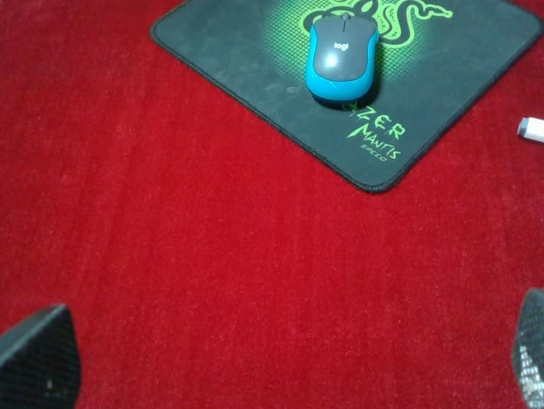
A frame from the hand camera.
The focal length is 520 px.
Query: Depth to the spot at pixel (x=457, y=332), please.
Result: approx. 34.2 centimeters
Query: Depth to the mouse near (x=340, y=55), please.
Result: approx. 41.8 centimeters
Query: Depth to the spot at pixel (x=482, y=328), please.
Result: approx. 10.9 centimeters
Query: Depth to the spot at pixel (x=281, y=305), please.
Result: approx. 35.6 centimeters
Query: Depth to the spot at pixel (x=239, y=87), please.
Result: approx. 45.4 centimeters
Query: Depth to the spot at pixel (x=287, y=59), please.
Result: approx. 46.7 centimeters
